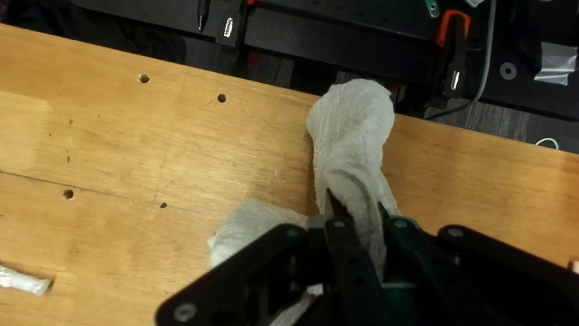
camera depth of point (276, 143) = 13.3 inches
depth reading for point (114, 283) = 12.3 inches
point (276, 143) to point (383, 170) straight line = 4.5 inches
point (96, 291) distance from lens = 12.2 inches
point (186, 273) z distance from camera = 12.5 inches
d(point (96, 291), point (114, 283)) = 0.7 inches
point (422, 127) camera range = 13.8 inches
